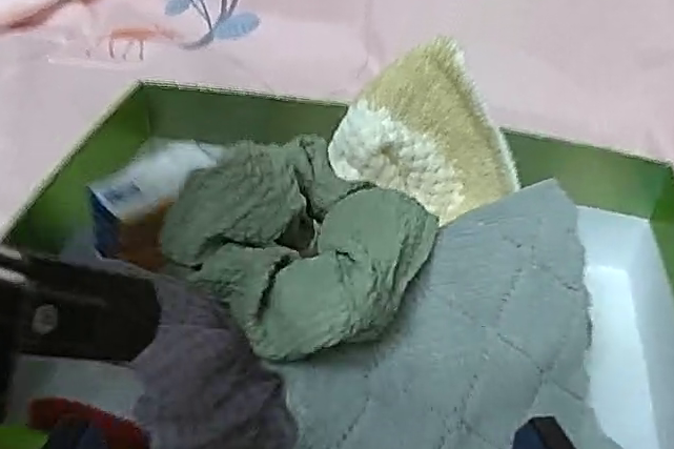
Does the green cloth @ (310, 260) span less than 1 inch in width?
Nope
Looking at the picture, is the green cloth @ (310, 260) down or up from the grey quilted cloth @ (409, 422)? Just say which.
Up
